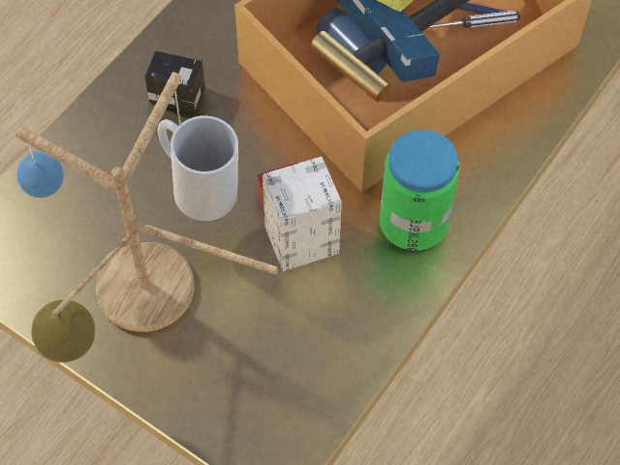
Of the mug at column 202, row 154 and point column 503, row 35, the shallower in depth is the mug at column 202, row 154.
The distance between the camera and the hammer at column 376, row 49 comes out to 1.55 meters.
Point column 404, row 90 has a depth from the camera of 1.67 meters.
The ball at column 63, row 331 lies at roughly 1.30 meters from the camera.
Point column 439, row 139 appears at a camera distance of 1.45 meters.
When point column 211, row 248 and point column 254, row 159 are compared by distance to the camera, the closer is point column 211, row 248.
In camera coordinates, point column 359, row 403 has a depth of 1.45 meters.
